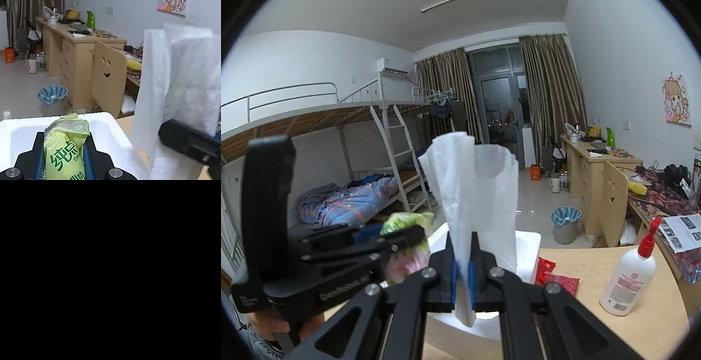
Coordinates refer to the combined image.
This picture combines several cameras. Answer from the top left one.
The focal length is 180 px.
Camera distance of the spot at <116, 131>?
26.3 centimetres
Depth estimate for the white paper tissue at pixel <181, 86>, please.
10.6 centimetres
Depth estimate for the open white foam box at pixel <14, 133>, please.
21.7 centimetres
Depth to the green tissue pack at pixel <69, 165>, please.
9.5 centimetres
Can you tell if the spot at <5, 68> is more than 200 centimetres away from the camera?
yes
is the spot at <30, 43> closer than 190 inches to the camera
yes
